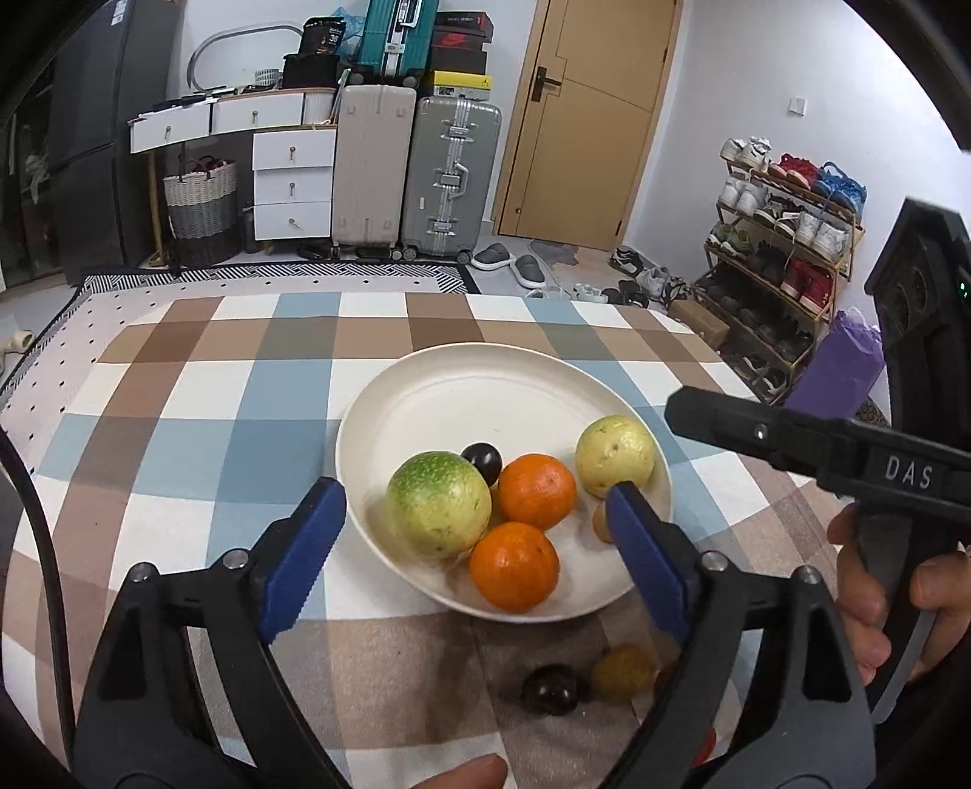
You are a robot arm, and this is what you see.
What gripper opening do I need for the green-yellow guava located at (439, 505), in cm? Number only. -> 5.1
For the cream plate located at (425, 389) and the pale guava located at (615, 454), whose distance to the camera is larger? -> cream plate
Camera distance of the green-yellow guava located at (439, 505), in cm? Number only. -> 15.8
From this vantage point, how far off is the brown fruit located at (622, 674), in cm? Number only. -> 12.5
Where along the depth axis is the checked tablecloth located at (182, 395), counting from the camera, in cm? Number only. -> 23.1
